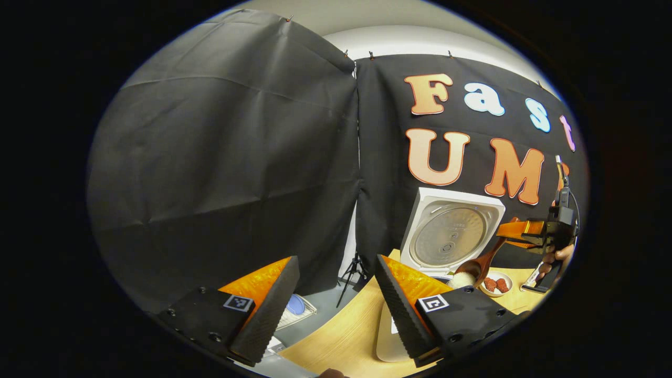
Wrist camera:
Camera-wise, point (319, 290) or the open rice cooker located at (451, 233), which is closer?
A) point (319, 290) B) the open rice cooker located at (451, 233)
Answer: B
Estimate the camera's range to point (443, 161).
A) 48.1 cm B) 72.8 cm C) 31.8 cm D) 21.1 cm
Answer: B
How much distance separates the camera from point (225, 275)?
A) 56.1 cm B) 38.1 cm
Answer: B
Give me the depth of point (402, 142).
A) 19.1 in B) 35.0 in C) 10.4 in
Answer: B
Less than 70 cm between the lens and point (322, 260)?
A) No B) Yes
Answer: A
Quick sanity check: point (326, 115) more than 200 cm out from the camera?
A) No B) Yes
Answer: A
